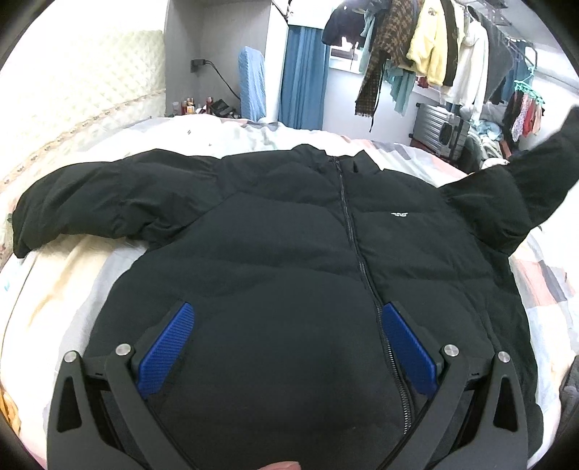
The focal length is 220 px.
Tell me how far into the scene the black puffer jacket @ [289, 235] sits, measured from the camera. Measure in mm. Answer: The camera is 277 mm from the black puffer jacket @ [289, 235].
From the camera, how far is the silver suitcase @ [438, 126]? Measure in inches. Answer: Roughly 55.1 in from the viewpoint.
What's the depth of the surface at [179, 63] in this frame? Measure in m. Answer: It's about 0.807 m away.
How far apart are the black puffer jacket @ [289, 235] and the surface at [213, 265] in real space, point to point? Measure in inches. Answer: I get 4.0 in.
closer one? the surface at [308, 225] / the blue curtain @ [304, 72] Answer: Looks like the surface at [308, 225].
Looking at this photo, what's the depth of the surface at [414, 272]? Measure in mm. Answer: 250 mm, roughly.
